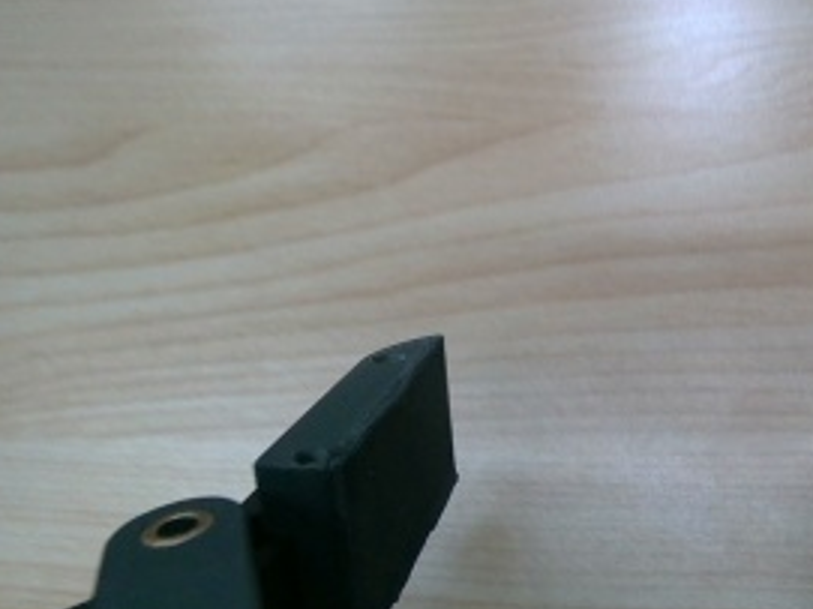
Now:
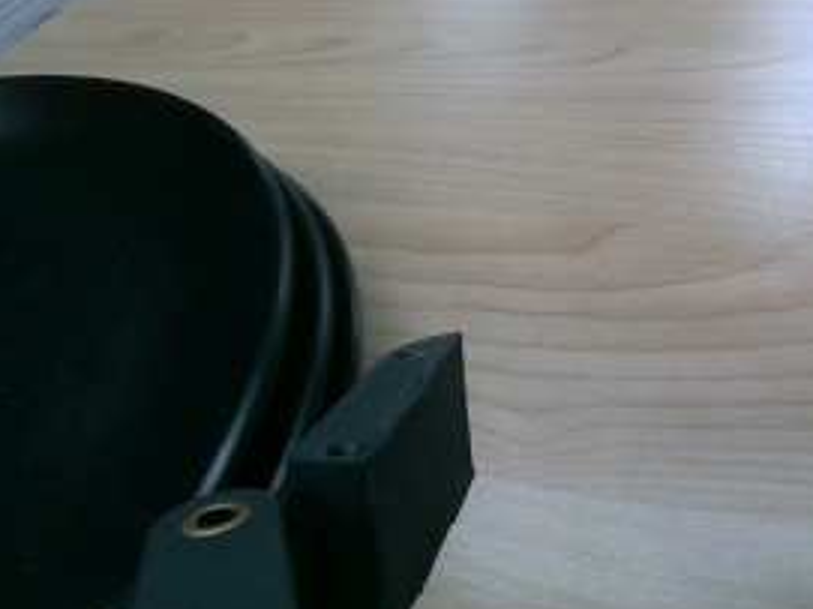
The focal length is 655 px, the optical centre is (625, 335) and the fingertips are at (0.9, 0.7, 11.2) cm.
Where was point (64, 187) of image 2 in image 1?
out of view
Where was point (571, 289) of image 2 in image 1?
[60, 206]
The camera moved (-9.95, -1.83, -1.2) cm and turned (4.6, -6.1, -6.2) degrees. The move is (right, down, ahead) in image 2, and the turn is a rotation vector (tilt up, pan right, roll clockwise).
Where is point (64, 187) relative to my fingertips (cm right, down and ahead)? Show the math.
In image 1: out of view, so can't triangulate
Depth by eye ~ 16.6 cm
Right of the camera ~ -14.4 cm
Down from the camera ~ -3.8 cm
Offset = (right, down, depth) - fingertips = (-14.4, -3.8, 16.6) - (0.9, 0.7, 11.2) = (-15.3, -4.5, 5.4) cm
Would closing now pinch that exact spot? no
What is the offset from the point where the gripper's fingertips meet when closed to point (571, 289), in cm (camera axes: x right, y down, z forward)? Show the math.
In image 1: (60, 206)
Lens distortion: small
With the camera's turn undone = (60, 206) rotated by (-4.6, 6.1, 6.2) degrees = (191, 217)
Disparity in x = 191 - 571 = -380 px
Pixels from centre = 191 - 625 = -434 px
Depth = (focal length * move right - pixels from centre * move ahead) / disparity = (655 * (-9.95) - (-434) * (-1.2)) / (-380) = (-6517.25 - 520.8) / (-380) = -7038.05 / (-380) = 18.5 cm
Right of the camera = (x - centre x) * depth / focal length = (571 - 625) * 18.5 / 655 = -1.5 cm
Down from the camera = (y - centre y) * depth / focal length = (289 - 335) * 18.5 / 655 = -1.3 cm
Offset = (right, down, depth) - fingertips = (-1.5, -1.3, 18.5) - (0.9, 0.7, 11.2) = (-2.4, -2.0, 7.3) cm
Would closing now pinch that exact spot? no
